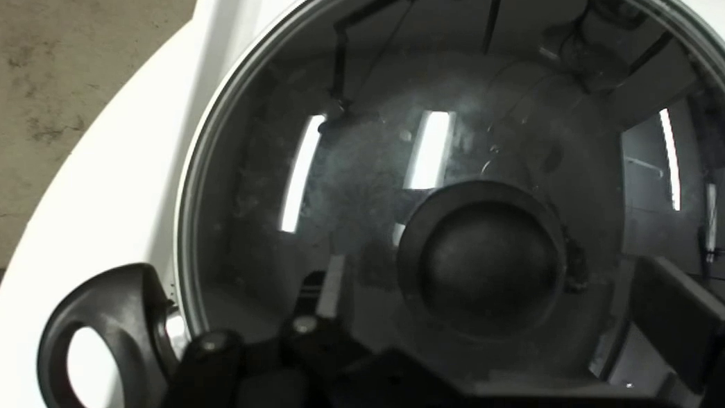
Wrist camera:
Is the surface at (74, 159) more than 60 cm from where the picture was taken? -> no
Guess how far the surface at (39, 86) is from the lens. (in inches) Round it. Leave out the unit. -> 48
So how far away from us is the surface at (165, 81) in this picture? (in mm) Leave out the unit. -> 367
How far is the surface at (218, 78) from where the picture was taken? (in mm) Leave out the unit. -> 353
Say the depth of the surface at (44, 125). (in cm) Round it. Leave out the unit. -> 122
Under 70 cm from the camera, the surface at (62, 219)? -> yes
